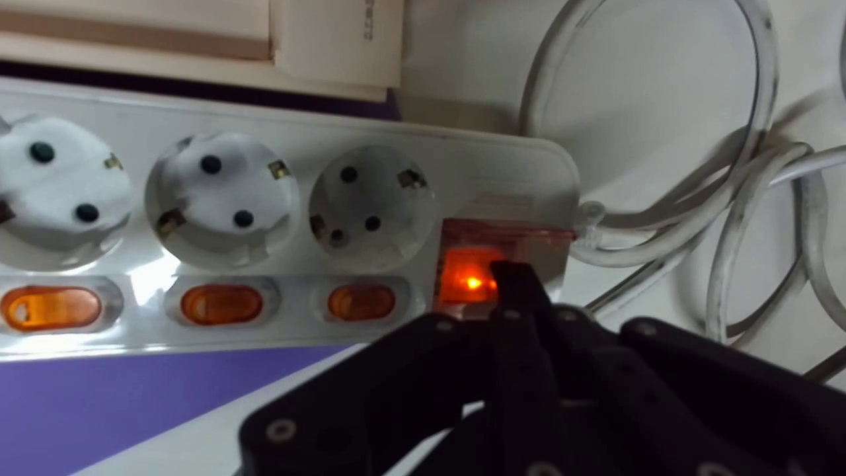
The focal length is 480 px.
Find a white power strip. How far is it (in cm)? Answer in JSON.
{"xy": [130, 250], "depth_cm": 13.1}
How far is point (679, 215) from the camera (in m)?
0.240
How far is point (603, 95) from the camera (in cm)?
21.3
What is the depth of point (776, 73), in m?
0.234
